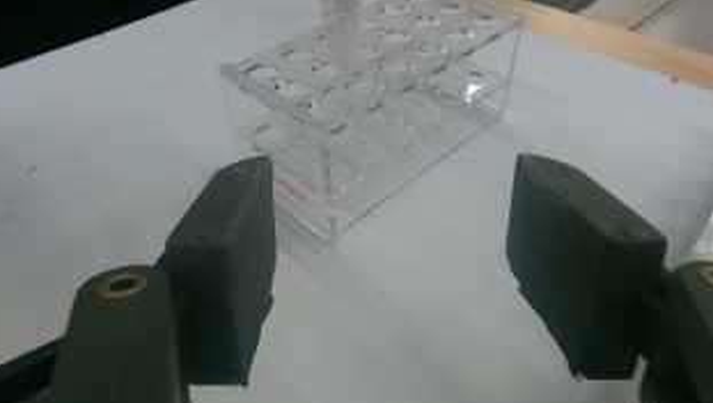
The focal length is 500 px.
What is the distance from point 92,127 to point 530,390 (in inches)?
12.46

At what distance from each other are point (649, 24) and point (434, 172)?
212.4 cm

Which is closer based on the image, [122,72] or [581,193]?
[581,193]

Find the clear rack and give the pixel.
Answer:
(377, 106)

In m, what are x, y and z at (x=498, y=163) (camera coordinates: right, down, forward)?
(0.086, -0.023, 0.300)

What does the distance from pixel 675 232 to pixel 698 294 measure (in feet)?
0.736

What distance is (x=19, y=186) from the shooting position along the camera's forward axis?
30.0 cm

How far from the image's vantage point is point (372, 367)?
210 millimetres

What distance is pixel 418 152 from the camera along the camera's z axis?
0.984 ft

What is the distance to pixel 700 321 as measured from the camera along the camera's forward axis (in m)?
0.062

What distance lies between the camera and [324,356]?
214 mm

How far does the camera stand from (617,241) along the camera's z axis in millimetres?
74

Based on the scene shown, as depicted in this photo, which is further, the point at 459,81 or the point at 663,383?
the point at 459,81

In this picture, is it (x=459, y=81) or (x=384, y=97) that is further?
(x=459, y=81)

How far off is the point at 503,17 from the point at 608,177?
0.364 ft

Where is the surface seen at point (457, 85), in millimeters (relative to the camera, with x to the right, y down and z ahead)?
(63, -72, 308)

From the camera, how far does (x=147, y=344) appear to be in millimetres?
60

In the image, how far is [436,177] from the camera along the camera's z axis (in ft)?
0.959
